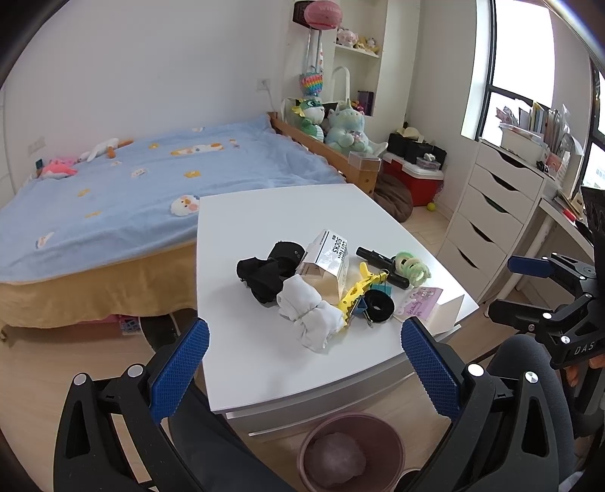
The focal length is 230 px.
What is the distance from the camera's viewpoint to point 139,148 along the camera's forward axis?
100.3cm

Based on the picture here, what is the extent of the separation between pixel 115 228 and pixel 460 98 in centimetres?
198.4

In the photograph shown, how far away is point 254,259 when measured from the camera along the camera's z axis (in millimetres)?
247

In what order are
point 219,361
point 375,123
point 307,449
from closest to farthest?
point 219,361
point 307,449
point 375,123

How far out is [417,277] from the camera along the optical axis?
10.38 inches

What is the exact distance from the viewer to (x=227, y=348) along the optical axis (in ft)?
0.651

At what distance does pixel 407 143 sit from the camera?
140.7cm

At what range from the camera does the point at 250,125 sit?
122.5 centimetres

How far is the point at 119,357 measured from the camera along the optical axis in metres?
0.558

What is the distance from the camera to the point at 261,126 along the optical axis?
121.1cm

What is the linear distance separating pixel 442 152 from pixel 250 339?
1.773 m

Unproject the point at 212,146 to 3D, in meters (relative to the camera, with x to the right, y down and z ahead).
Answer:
(-0.466, -0.550, 1.010)

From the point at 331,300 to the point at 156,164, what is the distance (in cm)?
98.7

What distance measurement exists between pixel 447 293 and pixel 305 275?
0.660 ft

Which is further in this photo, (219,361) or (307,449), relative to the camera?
(307,449)

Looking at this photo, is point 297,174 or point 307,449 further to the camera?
point 297,174

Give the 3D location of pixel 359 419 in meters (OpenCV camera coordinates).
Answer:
(0.112, 0.337, 0.388)

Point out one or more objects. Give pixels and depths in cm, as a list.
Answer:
- yellow clip [357, 290]: 25.1 cm
- pink card package [420, 305]: 23.5 cm
- green scrunchie [412, 265]: 27.0 cm
- blue blanket [125, 189]: 61.1 cm
- black scrunchie [380, 305]: 24.1 cm
- white table [265, 212]: 38.9 cm
